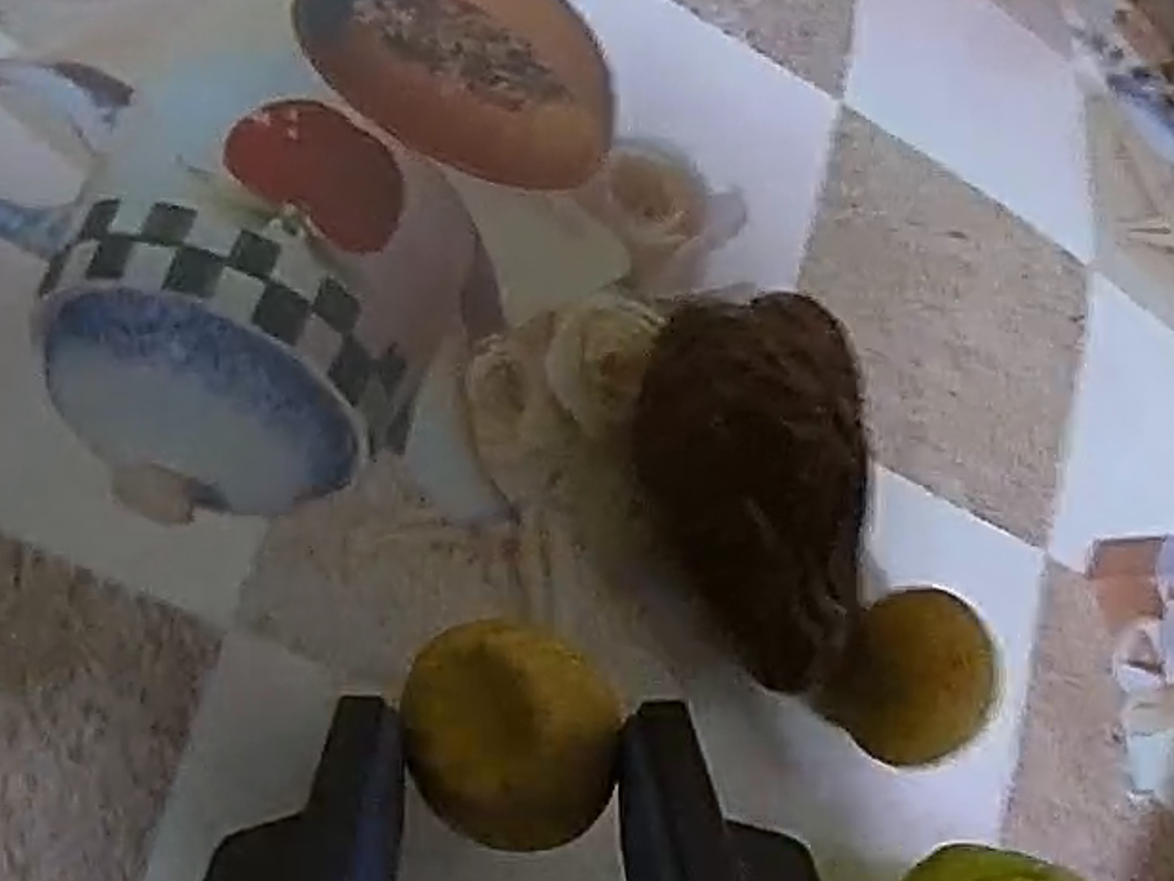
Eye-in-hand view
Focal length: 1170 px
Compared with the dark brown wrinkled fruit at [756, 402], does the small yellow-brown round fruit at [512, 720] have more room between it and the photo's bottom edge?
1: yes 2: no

2

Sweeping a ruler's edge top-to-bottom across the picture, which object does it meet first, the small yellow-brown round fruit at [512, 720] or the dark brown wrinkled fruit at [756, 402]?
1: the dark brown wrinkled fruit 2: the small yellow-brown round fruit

1

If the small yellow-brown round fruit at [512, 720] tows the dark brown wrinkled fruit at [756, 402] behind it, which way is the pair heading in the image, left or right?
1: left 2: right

1

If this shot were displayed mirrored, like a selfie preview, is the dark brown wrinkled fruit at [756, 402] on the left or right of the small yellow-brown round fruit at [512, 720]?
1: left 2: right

1

